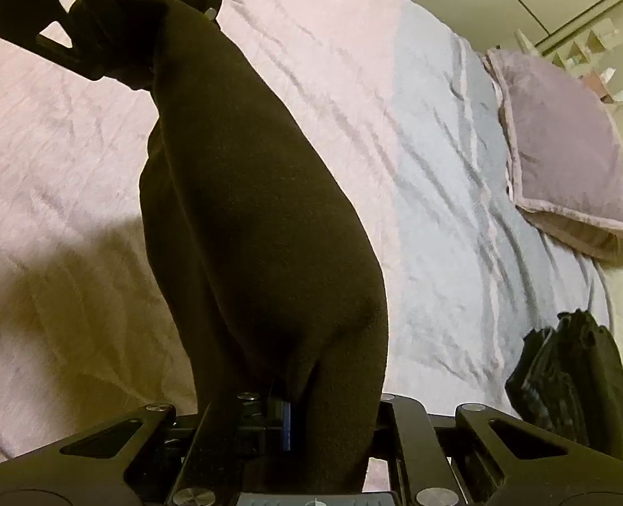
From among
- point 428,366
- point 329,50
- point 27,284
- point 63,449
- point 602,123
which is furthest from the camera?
point 602,123

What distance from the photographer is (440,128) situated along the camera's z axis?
32.01 inches

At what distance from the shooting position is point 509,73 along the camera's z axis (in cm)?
107.4

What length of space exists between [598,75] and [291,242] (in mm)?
1908

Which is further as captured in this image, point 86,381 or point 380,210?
point 380,210

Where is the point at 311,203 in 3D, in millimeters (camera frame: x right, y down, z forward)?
(0, -13, 107)

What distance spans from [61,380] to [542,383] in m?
0.695

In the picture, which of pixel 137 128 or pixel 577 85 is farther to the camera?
pixel 577 85

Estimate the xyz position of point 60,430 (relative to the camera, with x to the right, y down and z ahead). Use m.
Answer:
(-0.211, 0.146, 0.271)

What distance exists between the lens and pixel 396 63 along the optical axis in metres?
0.823

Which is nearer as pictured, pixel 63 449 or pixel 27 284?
pixel 63 449

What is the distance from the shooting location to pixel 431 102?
83.5 centimetres

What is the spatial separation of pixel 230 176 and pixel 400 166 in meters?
0.606

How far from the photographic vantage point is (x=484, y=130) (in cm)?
90.7

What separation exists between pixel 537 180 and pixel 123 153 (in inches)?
34.43

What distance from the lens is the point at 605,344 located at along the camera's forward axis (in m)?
0.595

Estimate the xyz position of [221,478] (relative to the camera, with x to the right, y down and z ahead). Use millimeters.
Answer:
(-15, 37, 59)

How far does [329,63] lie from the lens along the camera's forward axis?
26.87 inches

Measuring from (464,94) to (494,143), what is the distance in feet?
0.479

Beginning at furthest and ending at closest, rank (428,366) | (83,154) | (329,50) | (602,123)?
(602,123), (329,50), (428,366), (83,154)

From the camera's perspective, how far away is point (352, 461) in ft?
0.279

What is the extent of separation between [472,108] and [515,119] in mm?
169

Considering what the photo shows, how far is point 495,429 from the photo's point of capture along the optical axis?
0.250ft
